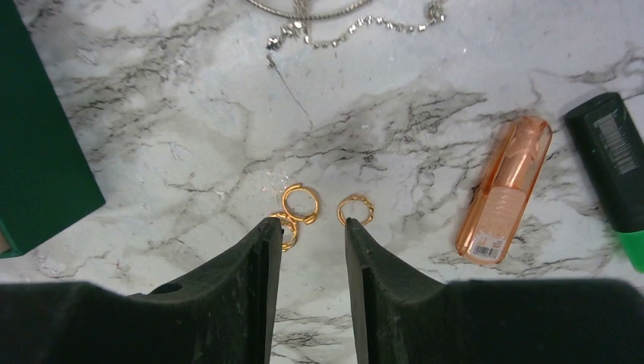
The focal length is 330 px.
Could you tell me how long the orange marker is in the real world? No need to be exact.
Roughly 84 mm at its longest.
The orange marker at (505, 189) from the black-and-green highlighter at (614, 163), distance? No need to be exact.
Roughly 52 mm.
What's the depth of the orange marker in this frame? No need to be exact.
The camera is 172 mm from the orange marker.
